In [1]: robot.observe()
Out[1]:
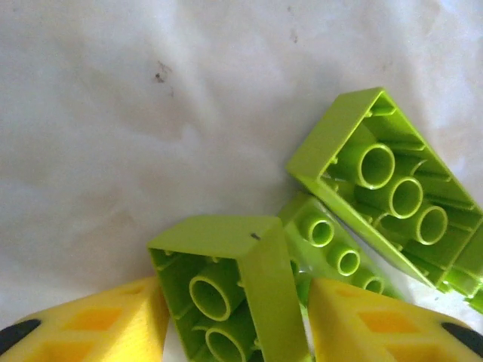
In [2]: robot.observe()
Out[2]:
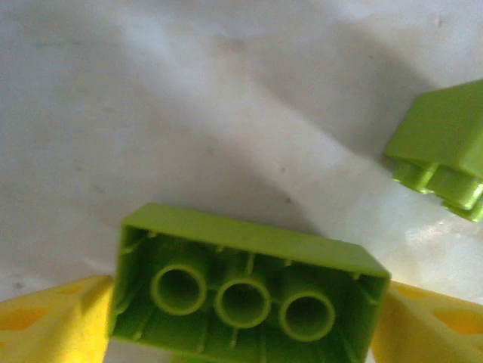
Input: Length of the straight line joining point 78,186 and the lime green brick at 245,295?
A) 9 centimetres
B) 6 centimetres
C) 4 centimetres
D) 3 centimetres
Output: B
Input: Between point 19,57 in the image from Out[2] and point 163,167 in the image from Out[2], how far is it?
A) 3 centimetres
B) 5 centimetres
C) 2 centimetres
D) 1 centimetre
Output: B
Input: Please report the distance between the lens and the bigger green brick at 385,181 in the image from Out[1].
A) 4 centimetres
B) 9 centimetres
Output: B
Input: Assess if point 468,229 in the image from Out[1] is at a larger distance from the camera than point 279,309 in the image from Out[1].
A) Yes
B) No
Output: A
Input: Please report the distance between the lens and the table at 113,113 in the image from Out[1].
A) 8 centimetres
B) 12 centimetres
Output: A
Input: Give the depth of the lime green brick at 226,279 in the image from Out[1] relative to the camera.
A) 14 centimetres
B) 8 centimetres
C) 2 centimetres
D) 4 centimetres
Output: B
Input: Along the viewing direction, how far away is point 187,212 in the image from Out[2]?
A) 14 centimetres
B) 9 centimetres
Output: B
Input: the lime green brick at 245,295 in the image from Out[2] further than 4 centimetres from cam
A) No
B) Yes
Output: B
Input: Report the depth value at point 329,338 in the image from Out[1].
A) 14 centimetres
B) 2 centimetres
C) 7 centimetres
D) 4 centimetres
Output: C
